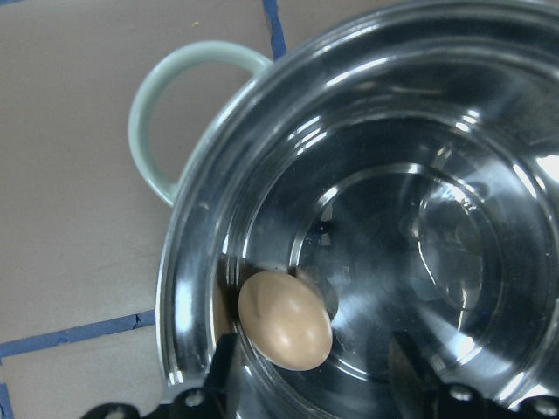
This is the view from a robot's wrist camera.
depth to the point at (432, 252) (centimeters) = 24.9
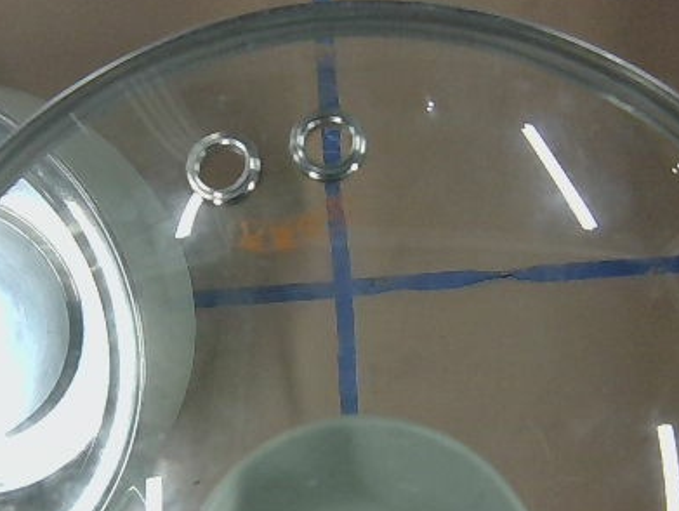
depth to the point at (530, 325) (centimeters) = 46.0
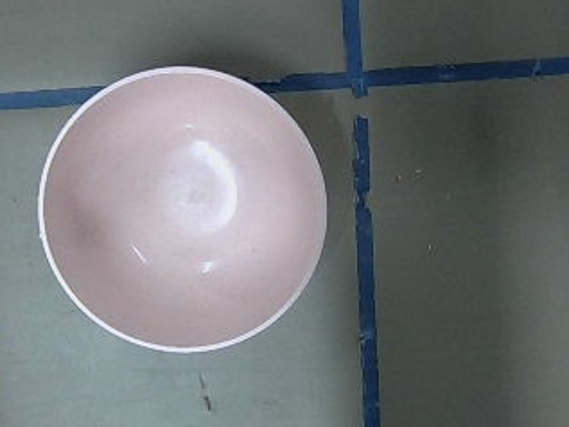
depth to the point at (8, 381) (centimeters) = 51.0
